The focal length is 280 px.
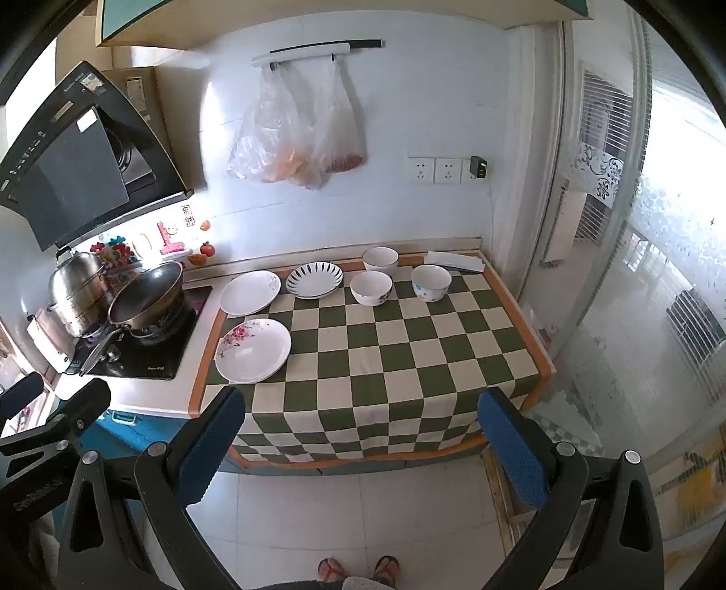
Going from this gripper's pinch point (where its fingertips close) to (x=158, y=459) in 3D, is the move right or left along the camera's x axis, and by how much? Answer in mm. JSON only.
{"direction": "left", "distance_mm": 60}

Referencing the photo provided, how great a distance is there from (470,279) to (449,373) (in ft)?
1.166

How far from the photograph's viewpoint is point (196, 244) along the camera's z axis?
84.1cm

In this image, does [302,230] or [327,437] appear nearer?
[327,437]

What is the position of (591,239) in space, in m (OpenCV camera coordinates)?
(0.557, -0.173, 0.525)

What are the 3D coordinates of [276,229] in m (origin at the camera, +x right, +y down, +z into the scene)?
(-0.291, -0.254, 0.853)

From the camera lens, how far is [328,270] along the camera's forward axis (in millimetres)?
885

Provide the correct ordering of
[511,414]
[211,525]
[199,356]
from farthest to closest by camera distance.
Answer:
[211,525] > [199,356] > [511,414]

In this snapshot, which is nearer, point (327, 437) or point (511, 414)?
point (511, 414)

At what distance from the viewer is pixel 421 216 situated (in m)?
0.869

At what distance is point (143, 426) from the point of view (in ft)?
2.023

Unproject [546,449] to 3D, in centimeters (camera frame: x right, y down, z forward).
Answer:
(5.3, 4.1, 6.3)

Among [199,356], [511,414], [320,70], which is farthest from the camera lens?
[199,356]

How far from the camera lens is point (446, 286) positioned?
2.415 ft

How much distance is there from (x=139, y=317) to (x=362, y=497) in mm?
1072

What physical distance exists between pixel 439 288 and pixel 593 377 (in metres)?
0.522

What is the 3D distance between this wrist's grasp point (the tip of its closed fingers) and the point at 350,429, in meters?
0.534

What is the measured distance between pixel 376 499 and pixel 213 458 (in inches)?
47.26

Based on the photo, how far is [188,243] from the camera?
0.832m

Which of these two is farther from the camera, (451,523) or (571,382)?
(451,523)

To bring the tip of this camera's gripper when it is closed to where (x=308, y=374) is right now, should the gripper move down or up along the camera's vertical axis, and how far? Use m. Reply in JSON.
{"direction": "down", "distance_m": 0.112}

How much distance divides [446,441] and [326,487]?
65.2cm

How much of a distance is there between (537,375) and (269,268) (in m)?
0.876

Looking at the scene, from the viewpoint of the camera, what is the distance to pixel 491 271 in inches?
33.71

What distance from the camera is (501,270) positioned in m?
0.882

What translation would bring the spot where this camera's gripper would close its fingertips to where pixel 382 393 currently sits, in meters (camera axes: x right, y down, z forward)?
(0.031, 0.141, 0.447)

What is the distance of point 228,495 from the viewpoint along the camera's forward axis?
99.2cm
